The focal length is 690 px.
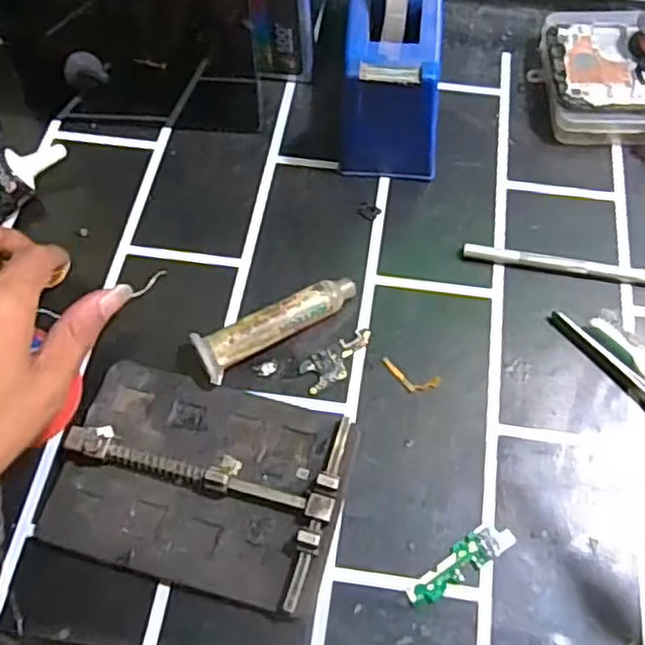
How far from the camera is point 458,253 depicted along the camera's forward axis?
38.8 cm

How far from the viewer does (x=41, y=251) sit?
1.104 ft

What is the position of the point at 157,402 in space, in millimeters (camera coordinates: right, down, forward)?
(-80, 38, 350)

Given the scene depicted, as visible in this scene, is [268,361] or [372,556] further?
[268,361]

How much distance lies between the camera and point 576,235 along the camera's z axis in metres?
0.39

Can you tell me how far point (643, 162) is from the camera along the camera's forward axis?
41.1cm

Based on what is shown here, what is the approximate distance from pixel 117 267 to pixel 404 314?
0.16 metres

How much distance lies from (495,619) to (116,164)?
1.045 feet

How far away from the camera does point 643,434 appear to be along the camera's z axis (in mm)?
340

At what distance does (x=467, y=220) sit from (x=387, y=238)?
0.05 meters

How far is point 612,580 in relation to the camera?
1.029 feet

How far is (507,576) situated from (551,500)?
0.132 feet

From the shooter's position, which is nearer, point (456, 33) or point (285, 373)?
point (285, 373)

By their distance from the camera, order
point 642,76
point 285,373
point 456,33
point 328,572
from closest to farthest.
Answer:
point 328,572
point 285,373
point 642,76
point 456,33

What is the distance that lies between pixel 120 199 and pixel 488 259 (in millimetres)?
217

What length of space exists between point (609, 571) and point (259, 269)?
0.753ft

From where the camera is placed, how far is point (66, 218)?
40.5 centimetres

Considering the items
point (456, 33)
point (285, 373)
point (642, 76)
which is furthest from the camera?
point (456, 33)

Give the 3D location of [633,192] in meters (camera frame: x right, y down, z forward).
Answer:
(0.187, -0.079, 0.400)

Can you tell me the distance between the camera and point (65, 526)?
32.7cm

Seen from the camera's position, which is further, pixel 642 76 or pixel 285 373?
pixel 642 76

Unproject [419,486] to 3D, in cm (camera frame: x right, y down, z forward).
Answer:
(4.7, 7.6, 33.6)

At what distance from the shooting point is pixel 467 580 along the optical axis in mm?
317
